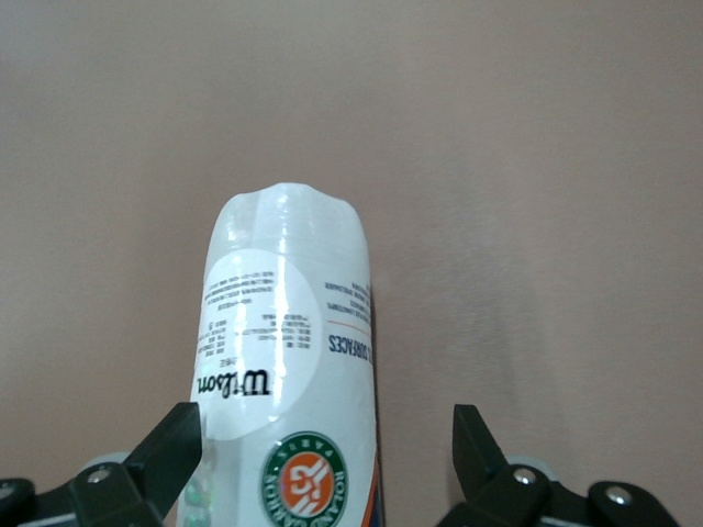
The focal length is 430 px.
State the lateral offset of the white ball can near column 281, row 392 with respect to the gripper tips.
15 mm left.
